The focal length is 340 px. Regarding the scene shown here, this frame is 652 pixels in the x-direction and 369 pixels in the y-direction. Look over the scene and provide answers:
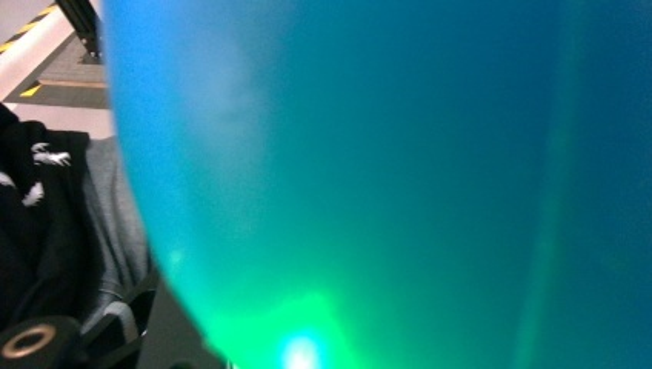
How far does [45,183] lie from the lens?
1.171ft

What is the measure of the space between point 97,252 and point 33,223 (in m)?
0.063

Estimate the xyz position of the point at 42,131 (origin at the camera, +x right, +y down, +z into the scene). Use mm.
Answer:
(-347, -64, 406)

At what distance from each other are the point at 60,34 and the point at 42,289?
1847 mm

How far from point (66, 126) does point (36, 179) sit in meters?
1.131

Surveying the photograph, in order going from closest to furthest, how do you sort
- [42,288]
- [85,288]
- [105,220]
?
[42,288] < [85,288] < [105,220]

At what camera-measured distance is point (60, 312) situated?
1.020 feet

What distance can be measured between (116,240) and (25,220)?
82 mm

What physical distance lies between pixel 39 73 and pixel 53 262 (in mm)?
1569

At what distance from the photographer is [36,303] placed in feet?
0.970

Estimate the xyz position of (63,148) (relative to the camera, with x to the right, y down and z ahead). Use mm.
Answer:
(-308, -42, 390)

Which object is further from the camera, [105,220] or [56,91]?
[56,91]

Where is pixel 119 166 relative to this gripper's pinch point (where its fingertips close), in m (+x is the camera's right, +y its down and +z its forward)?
(-0.256, -0.027, 0.287)

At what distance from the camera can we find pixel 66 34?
1.605 metres

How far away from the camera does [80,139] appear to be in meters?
0.415

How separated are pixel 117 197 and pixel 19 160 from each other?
103 millimetres

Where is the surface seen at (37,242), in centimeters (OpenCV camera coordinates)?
(-27.5, 5.6, 31.7)

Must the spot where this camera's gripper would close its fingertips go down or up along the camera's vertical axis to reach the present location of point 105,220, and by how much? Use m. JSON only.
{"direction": "down", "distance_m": 0.035}

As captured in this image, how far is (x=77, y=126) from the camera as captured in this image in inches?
49.16

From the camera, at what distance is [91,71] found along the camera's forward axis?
4.631ft

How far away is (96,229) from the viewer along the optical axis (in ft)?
1.190

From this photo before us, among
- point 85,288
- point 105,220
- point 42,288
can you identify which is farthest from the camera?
point 105,220

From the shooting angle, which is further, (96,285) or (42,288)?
(96,285)

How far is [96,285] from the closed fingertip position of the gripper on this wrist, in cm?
35.4

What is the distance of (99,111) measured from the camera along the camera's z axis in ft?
4.241

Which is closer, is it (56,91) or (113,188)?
(113,188)
